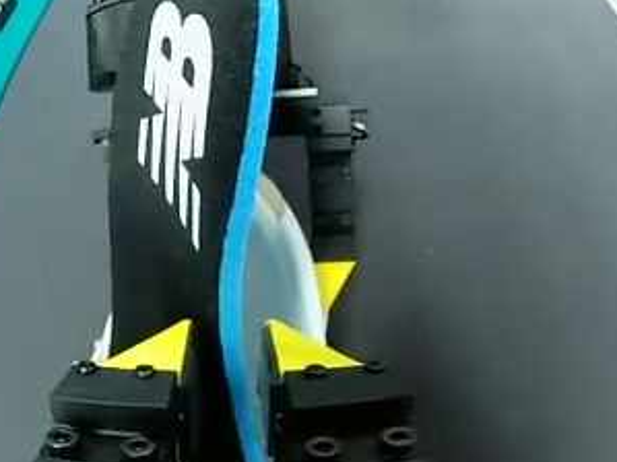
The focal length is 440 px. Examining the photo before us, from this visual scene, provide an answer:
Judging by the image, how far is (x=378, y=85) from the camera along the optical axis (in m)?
0.317

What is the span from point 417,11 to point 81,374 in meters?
0.386

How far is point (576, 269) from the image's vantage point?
0.250 m

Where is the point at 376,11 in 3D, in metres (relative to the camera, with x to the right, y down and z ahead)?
(0.068, -0.193, 0.355)

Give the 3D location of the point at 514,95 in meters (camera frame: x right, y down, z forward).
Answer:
(0.168, -0.098, 0.309)

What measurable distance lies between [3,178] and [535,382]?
0.412 m

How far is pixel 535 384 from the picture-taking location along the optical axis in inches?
8.79

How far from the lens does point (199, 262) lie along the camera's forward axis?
103mm

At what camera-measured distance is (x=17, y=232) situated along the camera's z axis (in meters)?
0.273

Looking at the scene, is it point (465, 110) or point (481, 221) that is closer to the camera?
point (481, 221)

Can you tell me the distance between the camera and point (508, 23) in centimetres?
34.6

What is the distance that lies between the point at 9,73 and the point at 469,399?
478mm

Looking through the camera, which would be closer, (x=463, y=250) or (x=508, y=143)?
(x=463, y=250)

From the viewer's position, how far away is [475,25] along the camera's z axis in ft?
1.129

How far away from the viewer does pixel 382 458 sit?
0.238 ft

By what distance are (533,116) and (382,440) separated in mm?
303

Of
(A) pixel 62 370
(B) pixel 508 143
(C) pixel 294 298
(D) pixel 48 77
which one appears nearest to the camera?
(C) pixel 294 298
